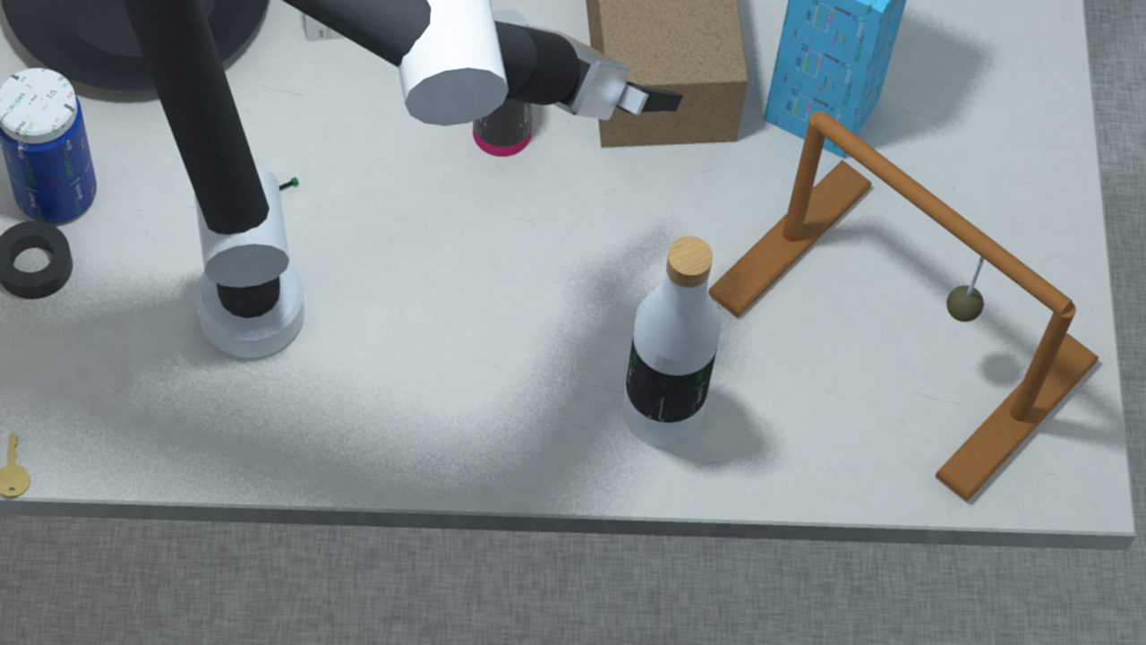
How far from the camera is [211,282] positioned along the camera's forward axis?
1.947 m

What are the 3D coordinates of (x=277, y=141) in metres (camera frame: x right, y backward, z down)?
(-0.230, -2.050, -0.141)

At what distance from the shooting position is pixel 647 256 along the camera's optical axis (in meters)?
2.017

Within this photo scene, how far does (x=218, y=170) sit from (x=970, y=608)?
4.105ft

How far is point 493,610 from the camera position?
2.715m

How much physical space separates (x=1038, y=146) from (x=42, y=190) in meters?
0.773

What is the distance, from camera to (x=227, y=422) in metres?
1.933

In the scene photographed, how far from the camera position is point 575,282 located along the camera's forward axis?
2.003 meters

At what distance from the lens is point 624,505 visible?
75.46 inches

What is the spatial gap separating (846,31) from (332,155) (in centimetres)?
41.2

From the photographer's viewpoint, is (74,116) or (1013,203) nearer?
(74,116)

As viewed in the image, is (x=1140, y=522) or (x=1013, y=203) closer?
(x=1013, y=203)

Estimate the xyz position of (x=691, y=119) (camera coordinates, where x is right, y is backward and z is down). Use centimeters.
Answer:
(9.2, -203.5, -15.7)

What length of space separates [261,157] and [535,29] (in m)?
0.481

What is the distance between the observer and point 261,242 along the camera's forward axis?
1827 millimetres

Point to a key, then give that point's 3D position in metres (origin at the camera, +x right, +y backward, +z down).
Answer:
(13, 474), at (-0.404, -1.900, 0.110)

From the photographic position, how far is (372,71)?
2.085 m
